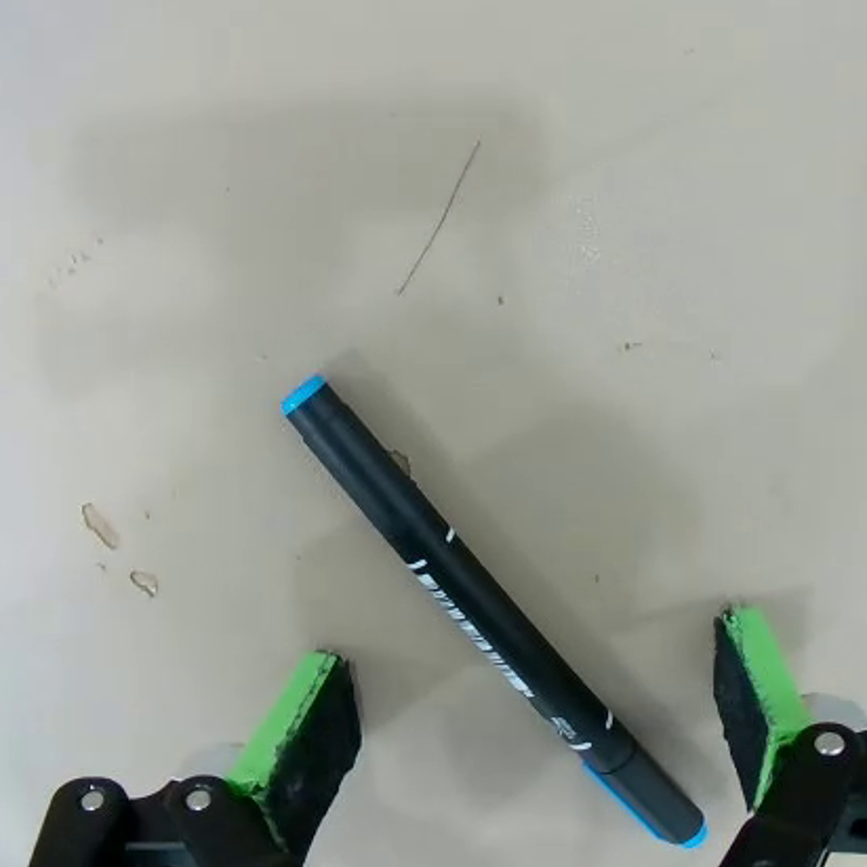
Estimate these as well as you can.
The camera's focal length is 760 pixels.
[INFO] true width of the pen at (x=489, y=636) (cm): 1.0
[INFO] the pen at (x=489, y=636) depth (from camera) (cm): 13.4
